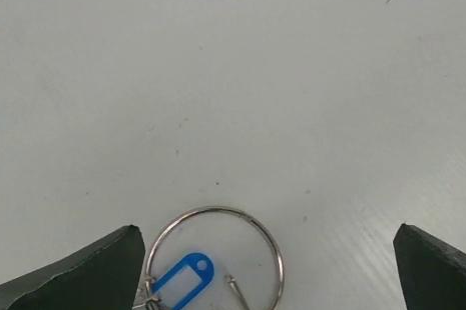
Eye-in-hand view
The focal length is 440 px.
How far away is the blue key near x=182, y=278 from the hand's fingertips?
Around 5.3in
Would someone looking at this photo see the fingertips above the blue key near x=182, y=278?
Yes
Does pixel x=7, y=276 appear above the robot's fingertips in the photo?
No
